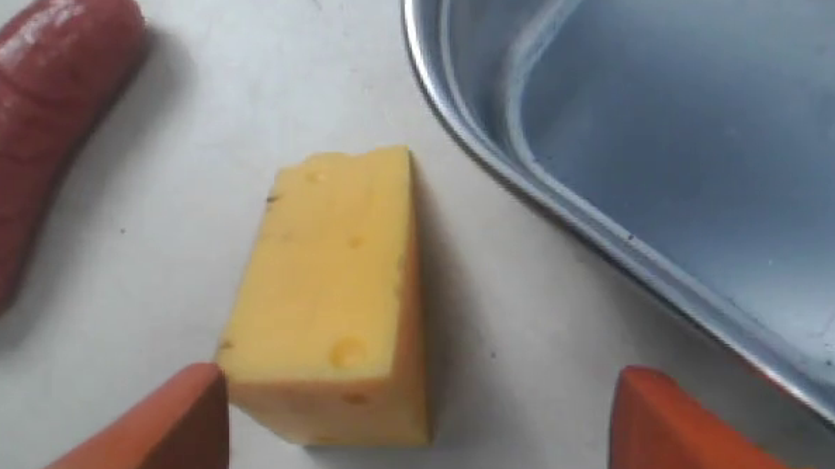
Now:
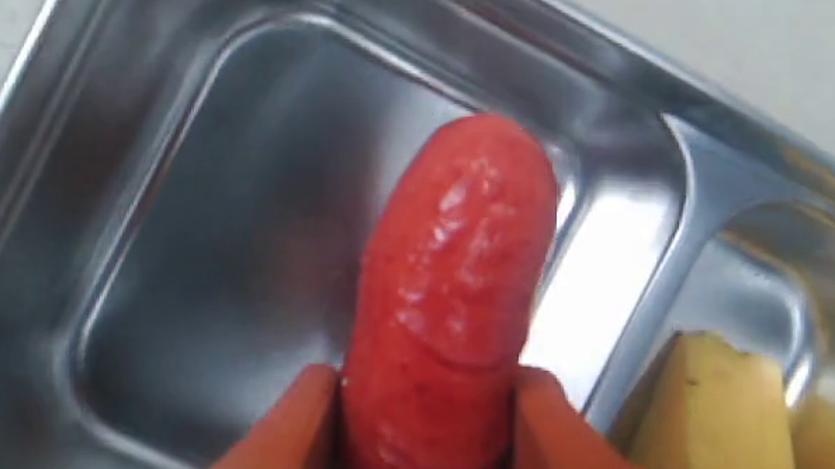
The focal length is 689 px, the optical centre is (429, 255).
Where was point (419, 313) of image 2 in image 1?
moved
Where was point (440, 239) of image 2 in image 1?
moved
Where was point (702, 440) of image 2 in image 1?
out of view
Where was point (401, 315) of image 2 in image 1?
moved
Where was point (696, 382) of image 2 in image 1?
out of view
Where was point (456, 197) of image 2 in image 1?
moved
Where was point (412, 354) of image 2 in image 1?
moved
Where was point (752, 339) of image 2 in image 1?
out of view
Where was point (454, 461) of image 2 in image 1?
on the gripper
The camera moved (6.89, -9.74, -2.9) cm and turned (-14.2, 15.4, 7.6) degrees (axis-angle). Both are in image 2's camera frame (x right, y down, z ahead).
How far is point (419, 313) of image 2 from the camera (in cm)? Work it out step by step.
Same point in image 1: it moved, so can't triangulate
Depth by eye ≈ 9.8 cm
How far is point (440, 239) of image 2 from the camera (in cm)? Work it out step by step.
Same point in image 1: it moved, so can't triangulate
Depth by eye ≈ 9.6 cm
